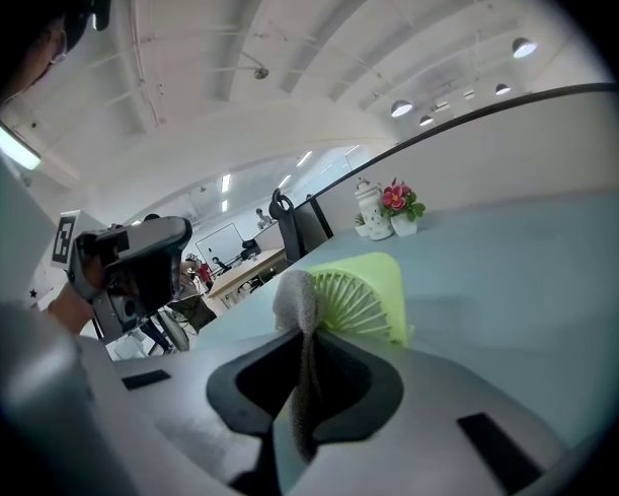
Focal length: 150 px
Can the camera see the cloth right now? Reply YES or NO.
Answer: YES
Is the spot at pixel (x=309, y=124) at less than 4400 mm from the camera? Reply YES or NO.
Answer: YES
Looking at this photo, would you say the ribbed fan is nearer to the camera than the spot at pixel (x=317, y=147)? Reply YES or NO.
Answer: YES
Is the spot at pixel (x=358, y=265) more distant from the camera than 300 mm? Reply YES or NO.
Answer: NO
